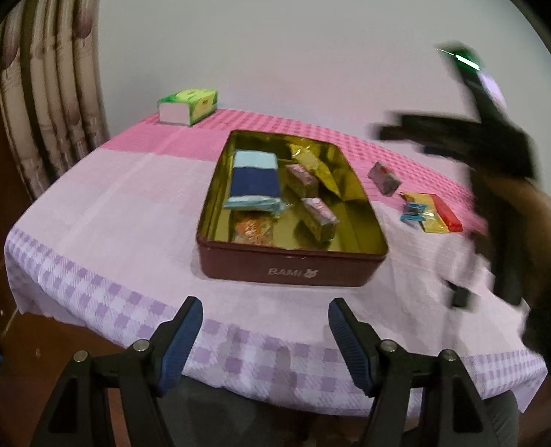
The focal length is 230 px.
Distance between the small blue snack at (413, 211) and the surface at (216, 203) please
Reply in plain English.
Close to 30.5 cm.
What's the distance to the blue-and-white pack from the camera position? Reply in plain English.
23.5 cm or so.
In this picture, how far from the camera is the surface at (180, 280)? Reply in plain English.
19.4 cm, roughly.
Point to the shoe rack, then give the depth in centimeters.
There isn't a shoe rack in this view.
